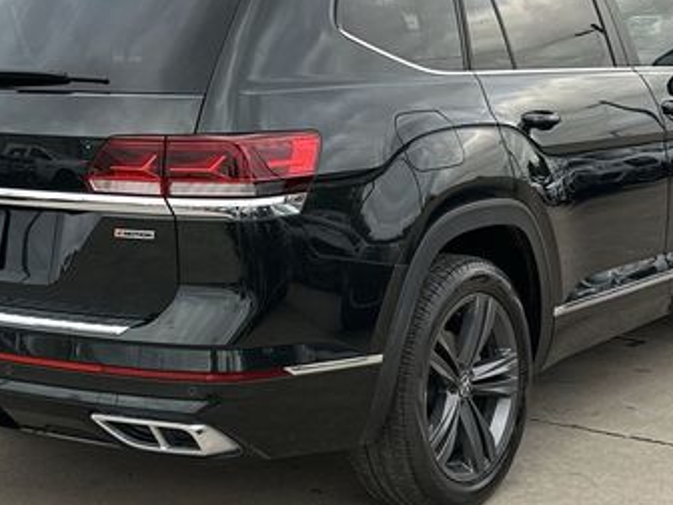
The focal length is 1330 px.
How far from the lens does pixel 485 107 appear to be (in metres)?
4.03

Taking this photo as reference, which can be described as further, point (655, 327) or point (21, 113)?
point (655, 327)

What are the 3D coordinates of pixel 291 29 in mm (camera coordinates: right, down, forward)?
(-121, -600, 3549)

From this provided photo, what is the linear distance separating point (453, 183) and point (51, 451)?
1.82 metres

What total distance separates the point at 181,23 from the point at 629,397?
2.64 m

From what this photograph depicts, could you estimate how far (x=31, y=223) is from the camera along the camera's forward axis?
11.4ft

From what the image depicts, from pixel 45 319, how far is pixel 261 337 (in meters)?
0.58

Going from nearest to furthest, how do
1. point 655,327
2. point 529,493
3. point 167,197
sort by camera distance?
point 167,197 < point 529,493 < point 655,327

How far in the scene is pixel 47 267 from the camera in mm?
3461

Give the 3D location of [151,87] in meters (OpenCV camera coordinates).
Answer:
(-0.48, -0.43, 3.41)

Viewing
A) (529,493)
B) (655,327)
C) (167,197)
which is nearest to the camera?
(167,197)

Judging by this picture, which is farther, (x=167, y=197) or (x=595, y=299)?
(x=595, y=299)

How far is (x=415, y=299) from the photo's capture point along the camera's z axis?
144 inches

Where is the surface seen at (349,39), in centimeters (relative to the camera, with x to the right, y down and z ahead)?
(4, -60, 371)

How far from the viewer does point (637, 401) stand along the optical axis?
17.1 ft

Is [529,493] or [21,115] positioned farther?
[529,493]

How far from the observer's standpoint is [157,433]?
3343 millimetres

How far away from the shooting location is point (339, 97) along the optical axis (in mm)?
3544

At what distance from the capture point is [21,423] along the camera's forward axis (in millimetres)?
3552

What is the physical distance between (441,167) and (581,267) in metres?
0.98

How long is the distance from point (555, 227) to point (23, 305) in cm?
176

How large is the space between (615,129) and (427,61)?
0.98 m

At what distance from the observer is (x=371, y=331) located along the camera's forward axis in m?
3.53
